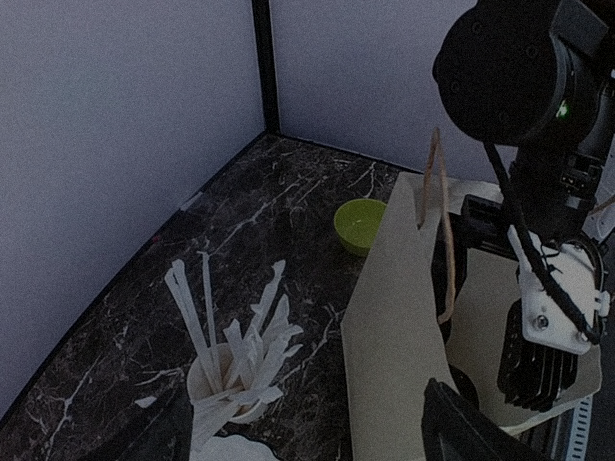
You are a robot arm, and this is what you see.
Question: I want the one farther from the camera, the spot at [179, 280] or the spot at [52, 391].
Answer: the spot at [52, 391]

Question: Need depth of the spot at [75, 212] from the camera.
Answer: 45.0 cm

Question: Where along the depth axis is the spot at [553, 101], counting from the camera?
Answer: 8.0 cm

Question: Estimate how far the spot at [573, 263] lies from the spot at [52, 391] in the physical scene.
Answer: 65.9 cm

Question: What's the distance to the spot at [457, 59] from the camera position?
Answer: 10.9 cm

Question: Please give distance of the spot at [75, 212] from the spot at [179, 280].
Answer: 30.1 cm

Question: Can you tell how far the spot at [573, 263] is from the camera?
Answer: 13.7 cm

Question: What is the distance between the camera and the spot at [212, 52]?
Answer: 60.3 cm

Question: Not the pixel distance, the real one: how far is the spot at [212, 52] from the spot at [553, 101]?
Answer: 67.4 cm

